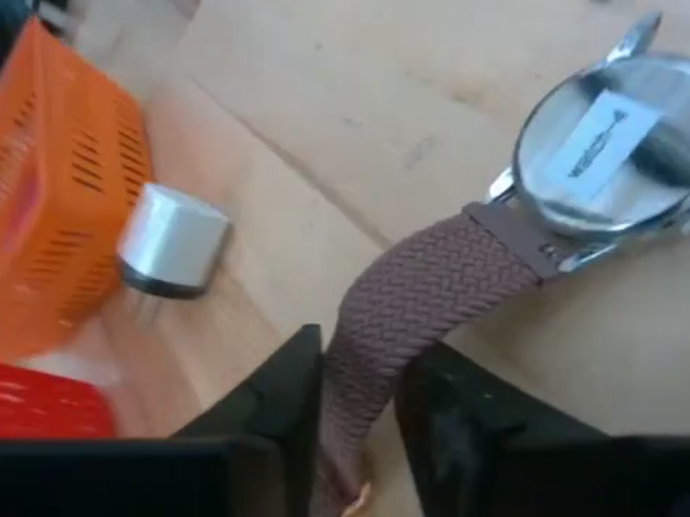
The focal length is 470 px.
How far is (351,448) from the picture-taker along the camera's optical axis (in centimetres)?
10.4

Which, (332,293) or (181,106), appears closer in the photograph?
(332,293)

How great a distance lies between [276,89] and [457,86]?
0.071 meters

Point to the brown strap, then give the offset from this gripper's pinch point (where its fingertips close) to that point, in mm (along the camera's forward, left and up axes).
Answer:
(388, 338), offset (-18, -5, 5)

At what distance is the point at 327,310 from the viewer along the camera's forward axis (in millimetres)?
134

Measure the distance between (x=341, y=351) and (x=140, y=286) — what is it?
0.304 feet

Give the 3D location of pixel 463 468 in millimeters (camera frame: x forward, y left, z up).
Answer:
(67, -17, -30)

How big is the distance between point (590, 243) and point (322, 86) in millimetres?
97

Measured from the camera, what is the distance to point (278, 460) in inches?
1.95

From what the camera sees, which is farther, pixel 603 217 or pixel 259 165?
pixel 259 165

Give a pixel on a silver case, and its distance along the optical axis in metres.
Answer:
[631, 137], 0.086 metres

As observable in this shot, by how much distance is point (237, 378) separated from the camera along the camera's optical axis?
0.153 metres

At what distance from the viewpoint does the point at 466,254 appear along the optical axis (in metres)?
0.090

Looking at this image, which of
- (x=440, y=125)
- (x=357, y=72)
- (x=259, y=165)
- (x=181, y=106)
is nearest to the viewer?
(x=440, y=125)

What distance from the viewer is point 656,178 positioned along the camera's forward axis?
83 mm

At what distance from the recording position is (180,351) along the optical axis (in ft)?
0.578

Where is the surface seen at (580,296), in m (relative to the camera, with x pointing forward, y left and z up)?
(0.095, -0.047, -0.008)

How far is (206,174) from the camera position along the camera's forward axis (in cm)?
18.3

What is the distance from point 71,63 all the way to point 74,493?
228mm
